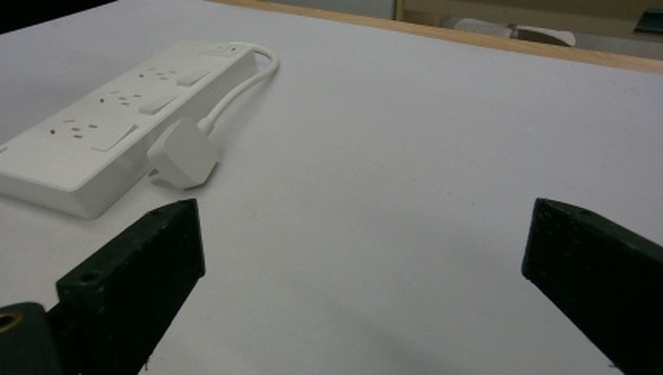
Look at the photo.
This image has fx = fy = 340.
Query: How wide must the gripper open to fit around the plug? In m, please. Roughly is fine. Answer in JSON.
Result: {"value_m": 0.04}
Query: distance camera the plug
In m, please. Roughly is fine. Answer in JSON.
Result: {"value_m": 0.20}
